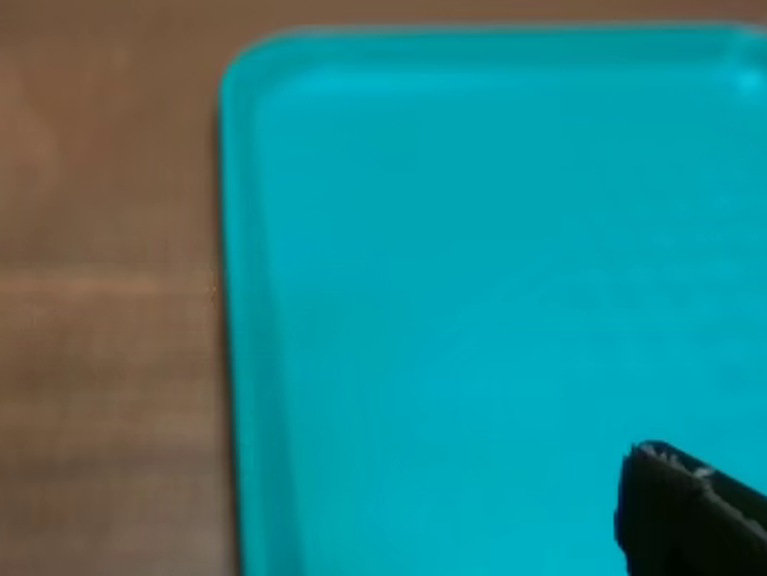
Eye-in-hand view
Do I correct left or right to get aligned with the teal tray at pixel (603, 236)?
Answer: right
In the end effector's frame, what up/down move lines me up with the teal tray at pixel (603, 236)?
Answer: down: 2.4 inches
